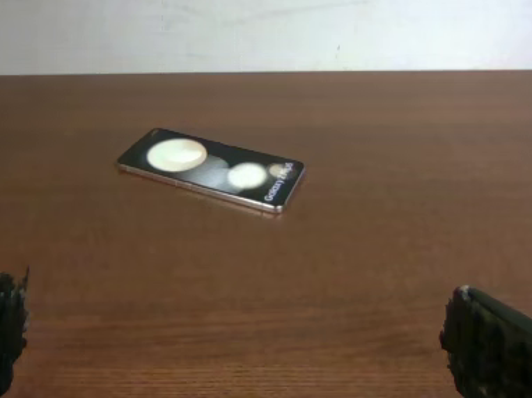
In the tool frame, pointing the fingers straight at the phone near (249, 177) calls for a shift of 0.6cm to the right and 13.1cm down.
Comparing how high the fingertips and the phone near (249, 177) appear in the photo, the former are lower.
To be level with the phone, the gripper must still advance 28.5cm.
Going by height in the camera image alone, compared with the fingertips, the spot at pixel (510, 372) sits lower.
